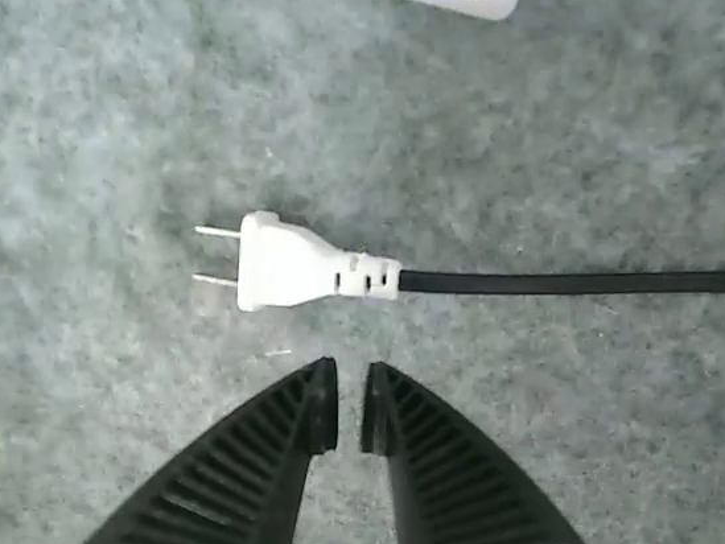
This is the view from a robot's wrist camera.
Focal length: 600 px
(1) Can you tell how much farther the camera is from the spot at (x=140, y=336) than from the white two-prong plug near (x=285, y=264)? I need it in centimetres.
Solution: 2.2 centimeters.
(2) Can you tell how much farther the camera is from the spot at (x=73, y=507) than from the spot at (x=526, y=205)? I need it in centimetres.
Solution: 3.2 centimeters.
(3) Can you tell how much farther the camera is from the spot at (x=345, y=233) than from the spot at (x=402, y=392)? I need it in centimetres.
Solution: 4.0 centimeters.
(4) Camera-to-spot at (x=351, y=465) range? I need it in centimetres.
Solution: 17.4 centimeters.
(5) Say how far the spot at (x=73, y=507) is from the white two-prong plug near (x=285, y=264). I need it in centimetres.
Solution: 10.9 centimeters.
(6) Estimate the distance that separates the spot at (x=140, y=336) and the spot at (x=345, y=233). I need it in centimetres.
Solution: 6.6 centimeters.
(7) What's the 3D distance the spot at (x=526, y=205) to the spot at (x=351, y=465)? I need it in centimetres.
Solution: 8.8 centimeters.
